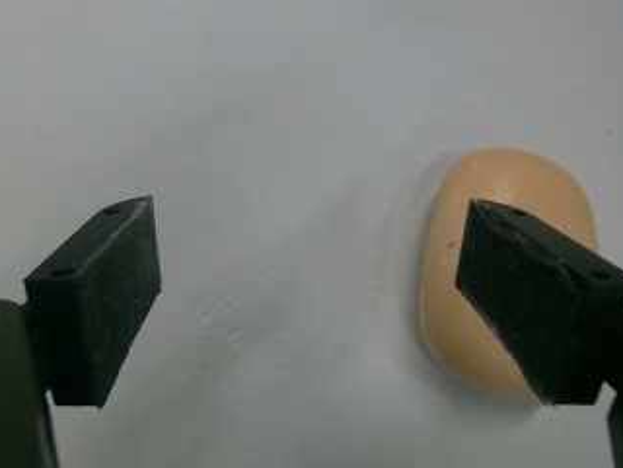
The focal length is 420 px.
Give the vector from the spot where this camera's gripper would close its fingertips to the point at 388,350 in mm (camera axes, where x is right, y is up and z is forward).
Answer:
(30, -46, 47)

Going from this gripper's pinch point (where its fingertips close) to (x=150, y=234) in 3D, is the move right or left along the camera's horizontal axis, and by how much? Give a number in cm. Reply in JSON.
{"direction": "left", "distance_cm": 3.5}

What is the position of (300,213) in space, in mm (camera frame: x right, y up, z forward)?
(-5, 8, 172)

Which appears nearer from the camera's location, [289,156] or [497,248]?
[497,248]

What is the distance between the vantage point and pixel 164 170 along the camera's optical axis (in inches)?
6.83

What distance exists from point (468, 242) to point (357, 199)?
78mm

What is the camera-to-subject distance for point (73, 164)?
170mm

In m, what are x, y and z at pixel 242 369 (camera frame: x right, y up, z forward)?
(-0.024, -0.047, 0.146)

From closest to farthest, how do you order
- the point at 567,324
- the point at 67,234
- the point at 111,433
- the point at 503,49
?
1. the point at 567,324
2. the point at 111,433
3. the point at 67,234
4. the point at 503,49

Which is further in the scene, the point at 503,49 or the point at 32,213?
the point at 503,49

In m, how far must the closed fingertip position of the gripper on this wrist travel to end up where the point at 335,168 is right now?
0.079

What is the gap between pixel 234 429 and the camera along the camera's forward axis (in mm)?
138

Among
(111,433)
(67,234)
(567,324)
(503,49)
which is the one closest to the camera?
(567,324)

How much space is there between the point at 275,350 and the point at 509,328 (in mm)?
84

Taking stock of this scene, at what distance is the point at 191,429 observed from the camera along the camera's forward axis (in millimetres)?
136

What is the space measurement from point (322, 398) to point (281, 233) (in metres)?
0.063

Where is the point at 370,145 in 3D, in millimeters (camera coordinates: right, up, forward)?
(26, 39, 189)

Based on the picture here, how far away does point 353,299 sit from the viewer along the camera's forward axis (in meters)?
0.160

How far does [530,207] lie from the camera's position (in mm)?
156

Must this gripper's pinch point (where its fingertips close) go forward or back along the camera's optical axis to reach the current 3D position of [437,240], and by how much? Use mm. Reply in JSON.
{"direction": "forward", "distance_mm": 44}

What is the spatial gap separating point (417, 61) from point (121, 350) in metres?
0.191

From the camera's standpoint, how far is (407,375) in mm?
152

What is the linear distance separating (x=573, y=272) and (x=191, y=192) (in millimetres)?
136

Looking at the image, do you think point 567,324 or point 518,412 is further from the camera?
point 518,412

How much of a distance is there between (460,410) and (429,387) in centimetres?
1.3

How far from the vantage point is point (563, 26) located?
0.231m

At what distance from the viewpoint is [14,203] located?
0.526ft
